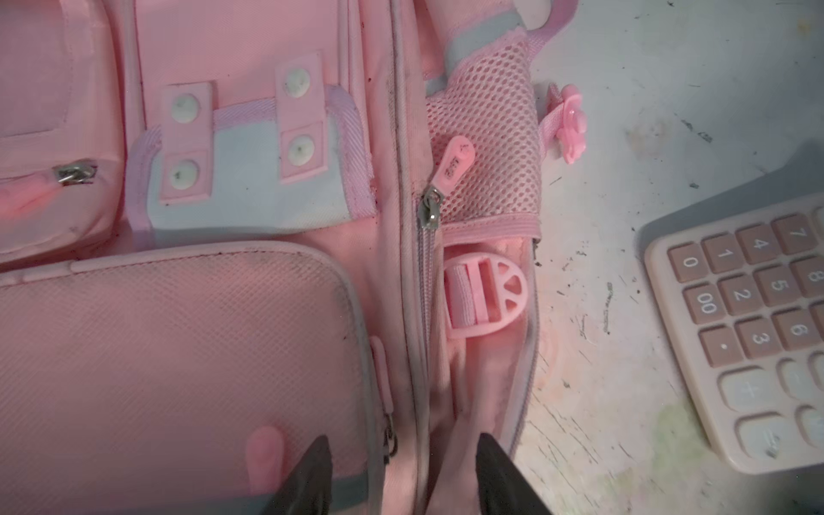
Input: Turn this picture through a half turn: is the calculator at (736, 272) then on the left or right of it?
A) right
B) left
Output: B)
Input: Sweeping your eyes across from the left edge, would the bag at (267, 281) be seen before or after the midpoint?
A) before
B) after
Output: A)
